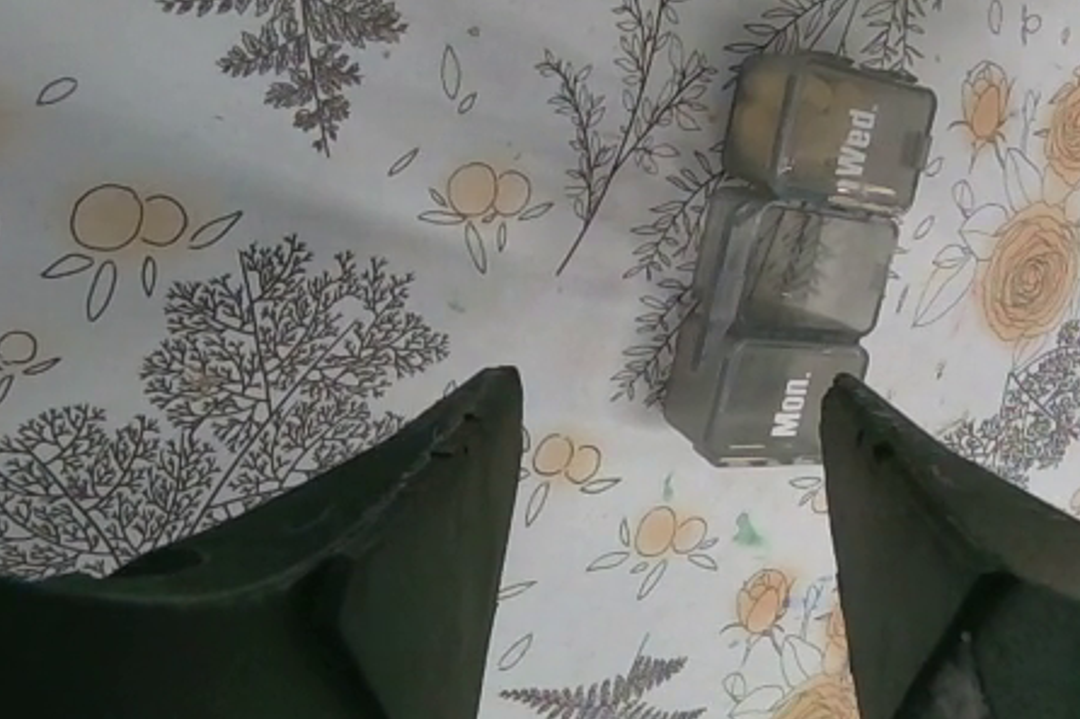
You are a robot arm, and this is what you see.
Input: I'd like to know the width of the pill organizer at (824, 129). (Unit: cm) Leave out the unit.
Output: 2.8
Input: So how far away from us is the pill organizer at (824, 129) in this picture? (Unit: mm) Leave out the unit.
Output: 186
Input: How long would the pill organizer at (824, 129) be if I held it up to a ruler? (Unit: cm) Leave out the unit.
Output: 4.3
